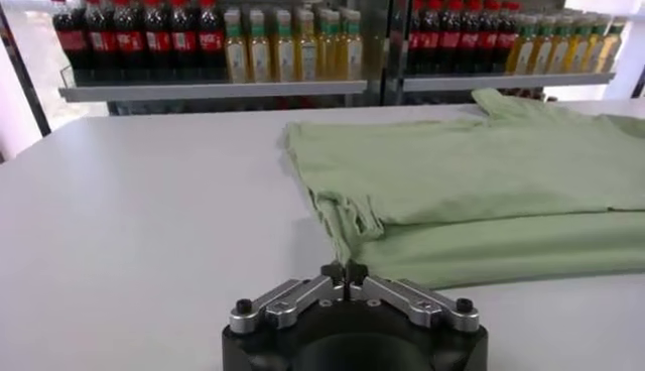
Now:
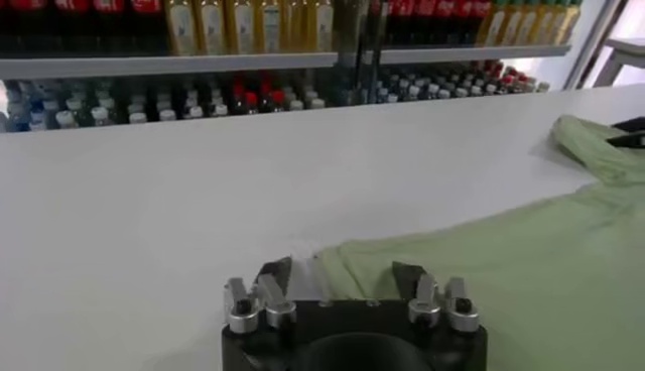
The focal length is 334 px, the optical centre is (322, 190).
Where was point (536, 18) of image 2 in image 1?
[569, 47]
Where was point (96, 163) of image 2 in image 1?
[151, 132]
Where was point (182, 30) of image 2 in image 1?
[236, 63]
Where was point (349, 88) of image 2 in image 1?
hidden
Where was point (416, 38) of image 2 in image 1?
[443, 68]
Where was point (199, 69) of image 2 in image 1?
[247, 93]
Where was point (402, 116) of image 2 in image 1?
[389, 114]
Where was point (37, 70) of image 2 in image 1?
[130, 94]
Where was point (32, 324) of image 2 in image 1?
[98, 198]
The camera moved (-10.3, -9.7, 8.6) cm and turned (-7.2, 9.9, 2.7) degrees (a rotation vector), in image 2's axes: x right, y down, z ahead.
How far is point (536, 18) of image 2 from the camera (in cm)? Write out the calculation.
In image 1: (569, 47)
Lens distortion: small
Without the rotation = (569, 47) rotated by (7.2, -9.9, -2.7) degrees = (494, 3)
Shift in x = 494 - 536 = -42 px
Pixels from centre = 494 - 322 = 172 px
Depth = (focal length * move right - pixels from centre * move ahead) / shift = (334 * (-10.3) - 172 * 8.6) / (-42) = (-3440.2 - 1479.2) / (-42) = -4919.4 / (-42) = 117.1 cm
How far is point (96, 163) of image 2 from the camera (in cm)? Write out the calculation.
In image 1: (151, 132)
Lens distortion: small
Without the rotation = (151, 132) rotated by (7.2, -9.9, -2.7) degrees = (59, 89)
Shift in y = 89 - 163 = -74 px
Pixels from centre = 89 - 190 = -101 px
Depth = (focal length * move down - pixels from centre * move ahead) / shift = (334 * (-9.7) - (-101) * 8.6) / (-74) = (-3239.8 - (-868.6)) / (-74) = -2371.2 / (-74) = 32.0 cm
